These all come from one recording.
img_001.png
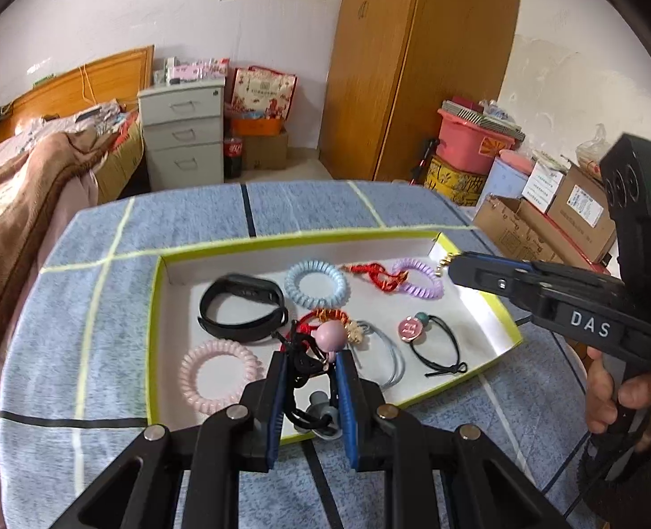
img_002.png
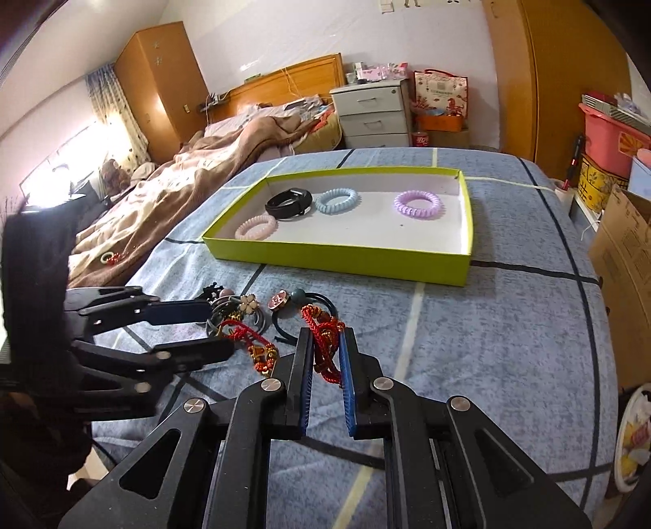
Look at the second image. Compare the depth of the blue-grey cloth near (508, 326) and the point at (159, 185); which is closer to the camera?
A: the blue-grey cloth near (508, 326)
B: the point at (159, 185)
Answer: A
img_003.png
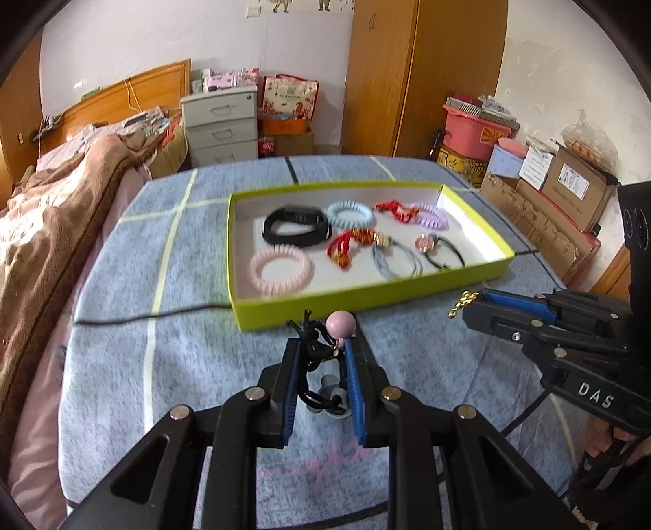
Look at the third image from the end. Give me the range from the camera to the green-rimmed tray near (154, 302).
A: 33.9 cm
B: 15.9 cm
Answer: B
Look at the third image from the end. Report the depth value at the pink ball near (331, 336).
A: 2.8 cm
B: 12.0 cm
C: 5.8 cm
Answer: B
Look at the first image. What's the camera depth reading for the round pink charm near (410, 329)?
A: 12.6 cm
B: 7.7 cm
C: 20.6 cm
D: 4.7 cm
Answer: C
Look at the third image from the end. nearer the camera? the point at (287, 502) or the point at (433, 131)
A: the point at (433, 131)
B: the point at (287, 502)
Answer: B
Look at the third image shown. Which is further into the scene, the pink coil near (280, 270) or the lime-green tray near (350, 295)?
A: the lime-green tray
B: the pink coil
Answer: B
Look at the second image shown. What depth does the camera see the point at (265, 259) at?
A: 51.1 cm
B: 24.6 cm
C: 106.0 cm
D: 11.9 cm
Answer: B
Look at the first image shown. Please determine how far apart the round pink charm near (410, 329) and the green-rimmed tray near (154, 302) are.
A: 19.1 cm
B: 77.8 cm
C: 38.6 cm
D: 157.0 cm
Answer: A
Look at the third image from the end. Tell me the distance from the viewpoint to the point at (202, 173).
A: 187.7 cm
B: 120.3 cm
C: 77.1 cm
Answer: B
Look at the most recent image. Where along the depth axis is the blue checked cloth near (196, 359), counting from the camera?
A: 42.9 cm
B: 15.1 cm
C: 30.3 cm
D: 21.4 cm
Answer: B
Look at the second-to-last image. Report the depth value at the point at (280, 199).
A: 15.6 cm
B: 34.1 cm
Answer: B
